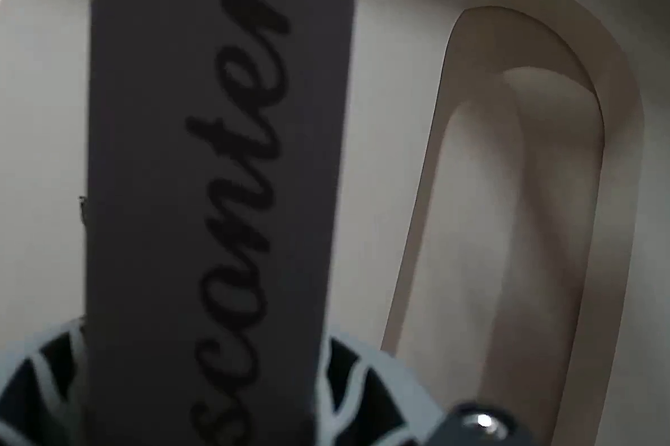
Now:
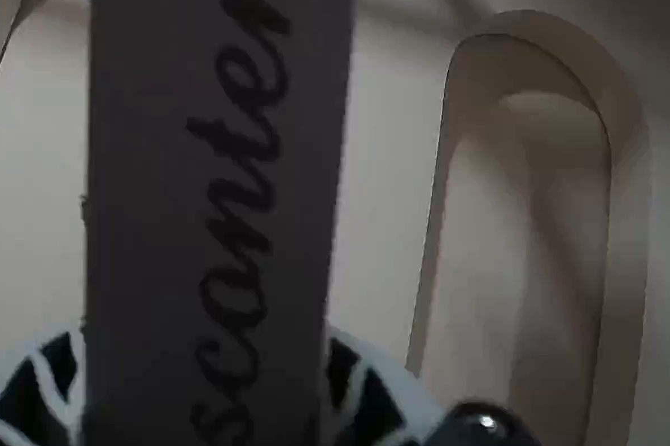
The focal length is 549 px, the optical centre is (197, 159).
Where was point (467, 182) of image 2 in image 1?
[459, 154]
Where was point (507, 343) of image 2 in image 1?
[486, 314]
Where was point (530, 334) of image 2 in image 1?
[510, 306]
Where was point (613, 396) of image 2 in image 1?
[588, 374]
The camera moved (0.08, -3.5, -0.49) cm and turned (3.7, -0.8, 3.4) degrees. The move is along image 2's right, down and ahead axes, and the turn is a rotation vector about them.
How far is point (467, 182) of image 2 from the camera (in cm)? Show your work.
In image 1: (459, 154)
Lens distortion: small
Corrected for the turn = (459, 154) rotated by (-3.7, 0.8, -3.4) degrees = (469, 174)
Parallax in y = 174 - 182 = -8 px, too small to triangulate
Estimated depth: about 172.4 cm
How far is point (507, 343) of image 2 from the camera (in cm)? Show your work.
In image 1: (486, 314)
Lens distortion: too large to triangulate
Estimated depth: about 161.6 cm
